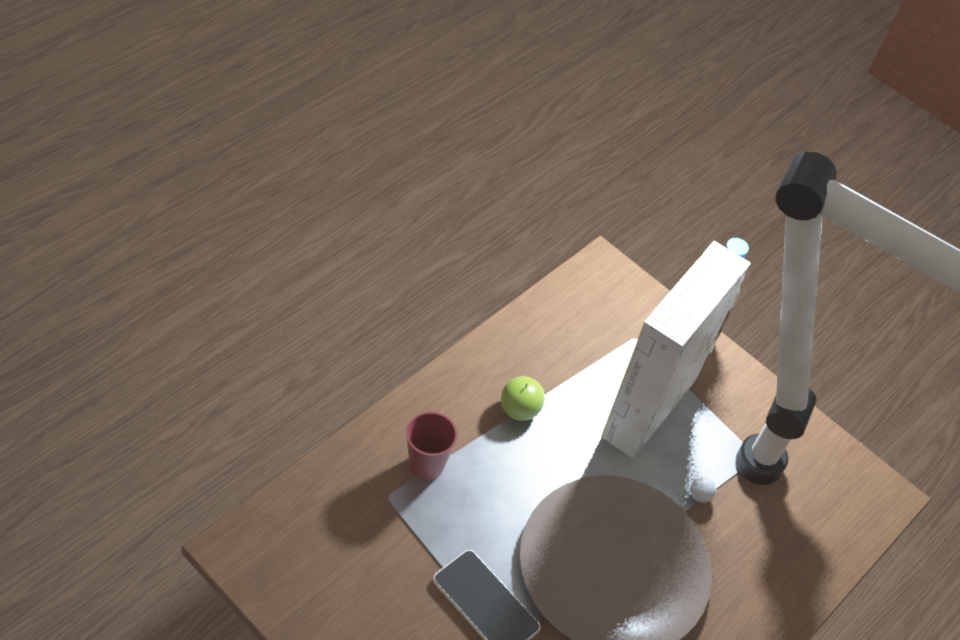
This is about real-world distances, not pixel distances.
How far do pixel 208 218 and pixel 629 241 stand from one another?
964 mm

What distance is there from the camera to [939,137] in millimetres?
3147

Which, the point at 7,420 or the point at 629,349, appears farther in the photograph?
the point at 7,420

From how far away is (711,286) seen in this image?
157.0 cm

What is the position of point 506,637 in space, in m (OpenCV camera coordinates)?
(0.034, 0.407, 1.538)

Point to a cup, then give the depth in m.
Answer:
(430, 440), 1.676 m

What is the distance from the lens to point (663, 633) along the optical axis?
1.561 m

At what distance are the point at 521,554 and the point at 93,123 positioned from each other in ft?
5.701

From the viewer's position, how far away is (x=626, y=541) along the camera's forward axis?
64.76 inches

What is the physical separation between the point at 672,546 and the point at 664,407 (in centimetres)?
19.4

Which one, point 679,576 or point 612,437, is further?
point 612,437

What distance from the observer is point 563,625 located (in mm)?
1549

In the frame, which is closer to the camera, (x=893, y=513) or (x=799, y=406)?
(x=799, y=406)

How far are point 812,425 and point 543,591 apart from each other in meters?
0.515

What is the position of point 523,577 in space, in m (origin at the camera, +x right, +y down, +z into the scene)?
(0.057, 0.339, 1.581)

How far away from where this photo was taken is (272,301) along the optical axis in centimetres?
257.5

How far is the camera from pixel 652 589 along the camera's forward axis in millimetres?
1607

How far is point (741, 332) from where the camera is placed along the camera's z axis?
2676 millimetres

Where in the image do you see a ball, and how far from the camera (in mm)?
(703,489), 1674 mm
